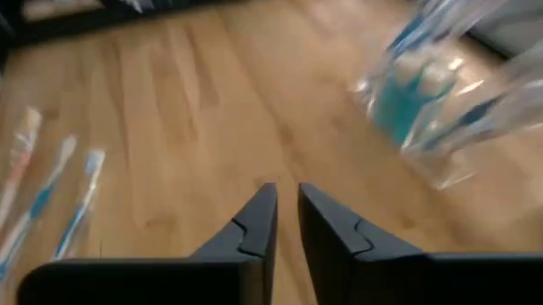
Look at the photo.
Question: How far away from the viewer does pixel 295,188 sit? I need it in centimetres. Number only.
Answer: 31.1

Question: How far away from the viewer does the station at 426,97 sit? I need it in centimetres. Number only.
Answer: 28.5

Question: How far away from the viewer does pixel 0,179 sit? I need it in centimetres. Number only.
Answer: 32.7

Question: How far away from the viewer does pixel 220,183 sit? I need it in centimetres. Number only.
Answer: 31.7

